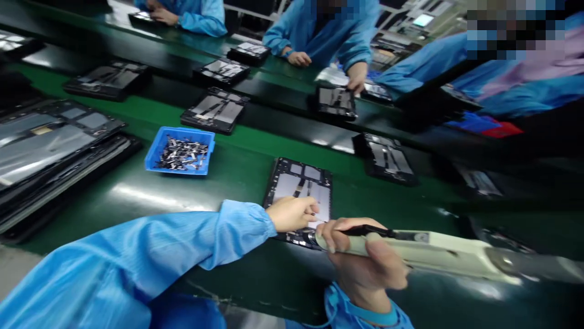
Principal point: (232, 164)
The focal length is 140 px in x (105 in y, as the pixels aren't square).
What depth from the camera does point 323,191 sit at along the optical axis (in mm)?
349

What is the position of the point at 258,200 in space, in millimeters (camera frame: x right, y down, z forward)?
(59, 109, 331)

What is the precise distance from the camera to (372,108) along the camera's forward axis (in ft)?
2.49

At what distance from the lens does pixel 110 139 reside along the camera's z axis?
0.29 meters

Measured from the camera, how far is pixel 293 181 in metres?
0.35

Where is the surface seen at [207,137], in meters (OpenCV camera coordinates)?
(-0.062, -0.088, 0.351)

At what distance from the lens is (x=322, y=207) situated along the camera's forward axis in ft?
1.07

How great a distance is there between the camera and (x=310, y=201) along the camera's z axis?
0.27 metres

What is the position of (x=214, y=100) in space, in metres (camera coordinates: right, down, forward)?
(-0.060, -0.284, 0.482)

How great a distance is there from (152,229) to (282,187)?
0.873 ft

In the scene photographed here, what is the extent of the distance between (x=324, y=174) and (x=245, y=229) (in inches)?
11.59

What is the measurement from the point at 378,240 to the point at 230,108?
49.7cm

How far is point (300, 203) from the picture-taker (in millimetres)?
254

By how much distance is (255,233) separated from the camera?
8.37 inches

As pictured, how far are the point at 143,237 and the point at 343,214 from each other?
16.95 inches

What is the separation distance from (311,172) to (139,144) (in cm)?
43.1

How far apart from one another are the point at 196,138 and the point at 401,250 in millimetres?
383

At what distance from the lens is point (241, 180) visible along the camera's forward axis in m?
0.35
